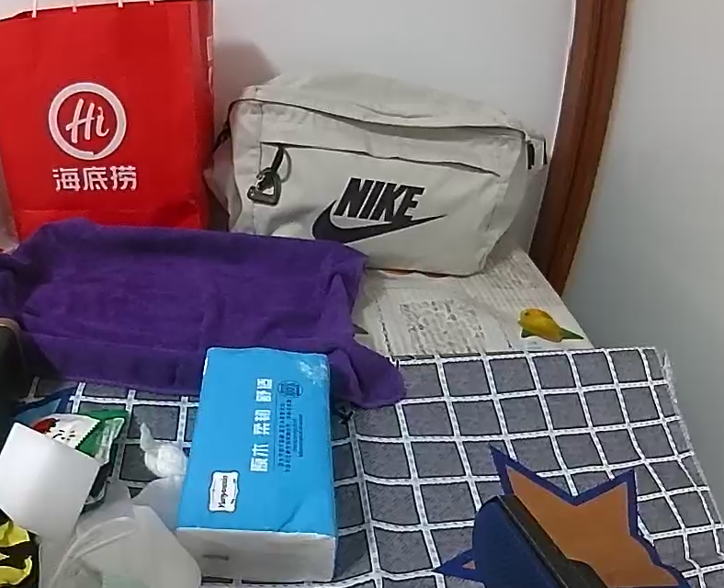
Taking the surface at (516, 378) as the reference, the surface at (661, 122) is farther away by 14.0cm.
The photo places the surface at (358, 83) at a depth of 62.2cm.
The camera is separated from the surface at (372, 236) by 60.5cm.
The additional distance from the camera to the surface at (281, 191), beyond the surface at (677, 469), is 15.3cm.
